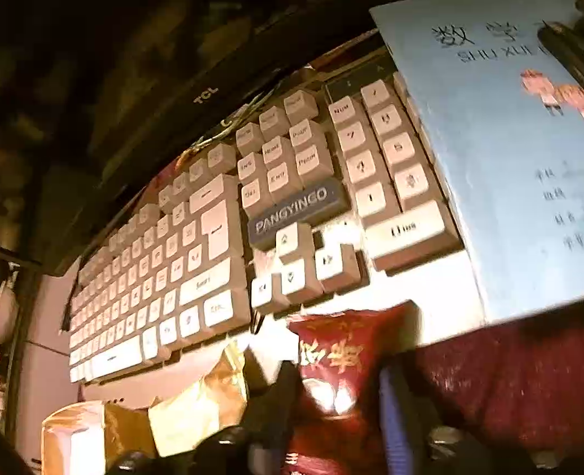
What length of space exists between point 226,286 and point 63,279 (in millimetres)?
1063

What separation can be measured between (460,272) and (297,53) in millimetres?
156

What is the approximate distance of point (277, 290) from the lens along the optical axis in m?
0.155

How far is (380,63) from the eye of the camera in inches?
6.47

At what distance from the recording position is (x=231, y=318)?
6.50 inches

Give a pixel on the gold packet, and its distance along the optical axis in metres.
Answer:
[199,402], 0.149 metres

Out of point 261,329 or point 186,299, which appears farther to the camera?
point 186,299

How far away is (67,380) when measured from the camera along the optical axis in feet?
2.702

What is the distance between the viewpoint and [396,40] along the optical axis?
0.137 metres

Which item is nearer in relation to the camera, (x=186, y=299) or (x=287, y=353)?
(x=287, y=353)

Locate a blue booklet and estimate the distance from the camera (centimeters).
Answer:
[525,148], 9.5 centimeters

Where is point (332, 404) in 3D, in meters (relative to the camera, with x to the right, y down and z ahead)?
(0.012, 0.054, 0.101)

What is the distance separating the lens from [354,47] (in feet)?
0.596

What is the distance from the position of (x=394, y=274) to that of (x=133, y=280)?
0.637 ft

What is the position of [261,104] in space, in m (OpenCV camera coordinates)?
(-0.021, -0.086, 0.208)

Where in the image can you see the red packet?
[337,369]

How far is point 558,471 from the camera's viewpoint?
4.5 centimetres

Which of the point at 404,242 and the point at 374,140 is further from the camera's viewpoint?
the point at 374,140

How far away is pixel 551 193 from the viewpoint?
86 millimetres

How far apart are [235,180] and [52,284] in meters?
1.037
